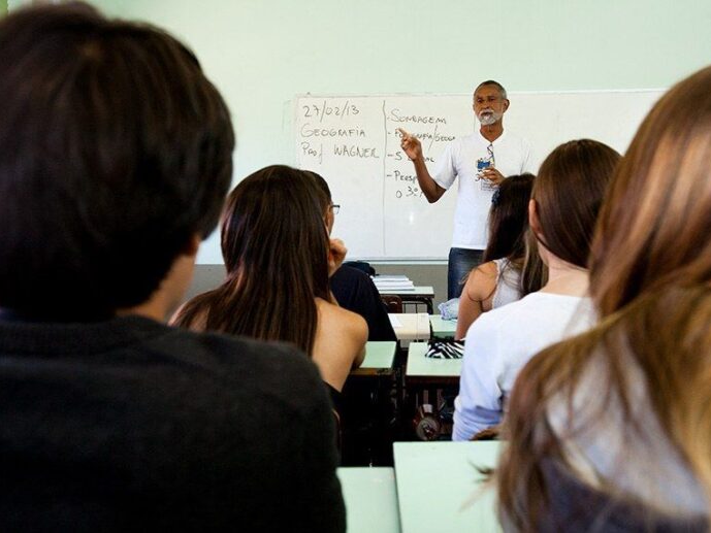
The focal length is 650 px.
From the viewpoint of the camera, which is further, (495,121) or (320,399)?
(495,121)

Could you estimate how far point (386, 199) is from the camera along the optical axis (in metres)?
4.88

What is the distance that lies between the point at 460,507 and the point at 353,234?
3896 mm

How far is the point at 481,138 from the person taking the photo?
13.1 ft

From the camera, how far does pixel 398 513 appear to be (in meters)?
1.13

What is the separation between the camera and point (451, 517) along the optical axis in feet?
3.54

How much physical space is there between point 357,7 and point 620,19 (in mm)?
1932

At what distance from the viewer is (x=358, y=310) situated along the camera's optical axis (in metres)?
2.51

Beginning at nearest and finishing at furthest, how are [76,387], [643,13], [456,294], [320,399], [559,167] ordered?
[76,387]
[320,399]
[559,167]
[456,294]
[643,13]

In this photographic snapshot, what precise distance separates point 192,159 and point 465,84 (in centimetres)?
447

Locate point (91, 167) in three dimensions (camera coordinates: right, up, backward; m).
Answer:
(-0.22, 0.08, -0.54)

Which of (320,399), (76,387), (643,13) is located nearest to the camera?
(76,387)

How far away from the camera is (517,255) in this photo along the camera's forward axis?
90.8 inches

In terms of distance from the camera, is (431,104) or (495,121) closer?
(495,121)

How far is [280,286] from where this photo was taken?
164cm

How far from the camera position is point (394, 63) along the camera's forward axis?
4.83 m

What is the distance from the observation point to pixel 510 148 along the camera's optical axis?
4083 mm

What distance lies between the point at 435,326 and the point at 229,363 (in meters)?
2.31

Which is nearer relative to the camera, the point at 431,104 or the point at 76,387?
the point at 76,387

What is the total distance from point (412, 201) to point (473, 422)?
3.38m

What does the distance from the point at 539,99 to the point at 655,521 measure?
4.61 m

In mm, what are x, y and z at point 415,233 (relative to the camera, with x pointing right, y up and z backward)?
(454, 250, -4890)

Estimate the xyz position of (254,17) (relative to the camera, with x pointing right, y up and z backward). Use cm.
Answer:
(-77, 190, -494)
